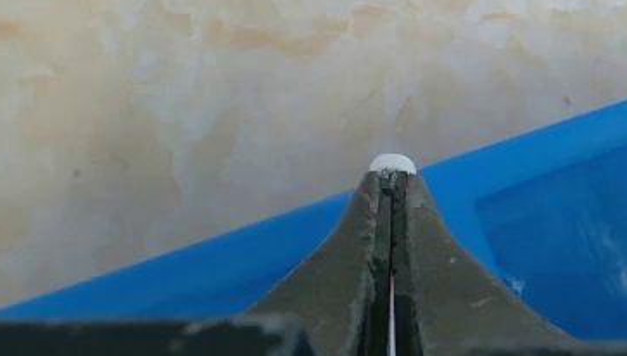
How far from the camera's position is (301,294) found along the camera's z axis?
0.090m

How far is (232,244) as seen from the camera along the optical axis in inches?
6.77

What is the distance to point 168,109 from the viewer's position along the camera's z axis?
29.2 centimetres

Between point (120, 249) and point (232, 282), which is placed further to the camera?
point (120, 249)

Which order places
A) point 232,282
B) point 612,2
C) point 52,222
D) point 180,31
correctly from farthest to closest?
point 612,2 > point 180,31 > point 52,222 > point 232,282

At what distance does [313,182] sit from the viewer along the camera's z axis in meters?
0.293

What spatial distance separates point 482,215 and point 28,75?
0.187m

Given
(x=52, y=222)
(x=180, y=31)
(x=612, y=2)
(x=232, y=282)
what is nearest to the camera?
(x=232, y=282)

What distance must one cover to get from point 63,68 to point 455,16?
0.161 metres

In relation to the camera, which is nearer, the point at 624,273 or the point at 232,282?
the point at 232,282

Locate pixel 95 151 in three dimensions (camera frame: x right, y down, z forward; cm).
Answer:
(-7.9, -1.1, 28.5)

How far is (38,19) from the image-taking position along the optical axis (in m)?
0.294

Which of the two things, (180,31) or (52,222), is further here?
(180,31)

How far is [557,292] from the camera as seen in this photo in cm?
29.2

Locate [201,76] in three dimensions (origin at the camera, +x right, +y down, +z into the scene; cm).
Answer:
(-4.4, -4.0, 29.7)

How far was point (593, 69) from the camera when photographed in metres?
0.321

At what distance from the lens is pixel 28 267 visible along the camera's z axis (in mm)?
273

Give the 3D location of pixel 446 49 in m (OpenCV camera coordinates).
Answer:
(0.057, -0.055, 0.314)

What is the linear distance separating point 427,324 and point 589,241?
24.1cm

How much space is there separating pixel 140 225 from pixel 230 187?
0.035 m

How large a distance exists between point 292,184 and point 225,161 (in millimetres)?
27

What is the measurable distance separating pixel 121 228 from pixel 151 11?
0.087 meters

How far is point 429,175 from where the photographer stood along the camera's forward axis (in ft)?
0.594
